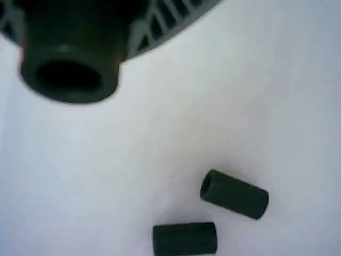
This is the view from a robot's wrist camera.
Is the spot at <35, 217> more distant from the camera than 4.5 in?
yep
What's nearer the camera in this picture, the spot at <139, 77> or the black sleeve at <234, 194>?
the black sleeve at <234, 194>
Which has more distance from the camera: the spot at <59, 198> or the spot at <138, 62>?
the spot at <138, 62>
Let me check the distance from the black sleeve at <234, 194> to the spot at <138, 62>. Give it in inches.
about 8.2 in
